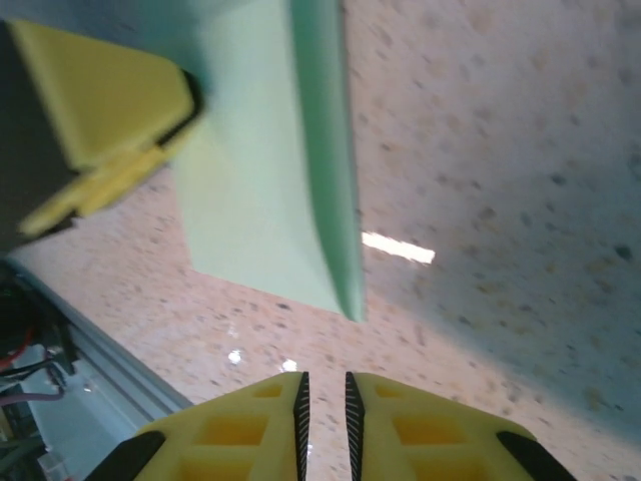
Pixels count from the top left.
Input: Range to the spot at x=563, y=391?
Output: The spot at x=563, y=391 sits about 9 cm away.
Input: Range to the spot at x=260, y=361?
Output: The spot at x=260, y=361 sits about 17 cm away.
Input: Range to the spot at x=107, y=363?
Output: The spot at x=107, y=363 sits about 32 cm away.
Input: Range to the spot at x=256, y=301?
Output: The spot at x=256, y=301 sits about 15 cm away.
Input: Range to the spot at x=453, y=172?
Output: The spot at x=453, y=172 sits about 9 cm away.
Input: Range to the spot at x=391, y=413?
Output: The spot at x=391, y=413 sits about 7 cm away.
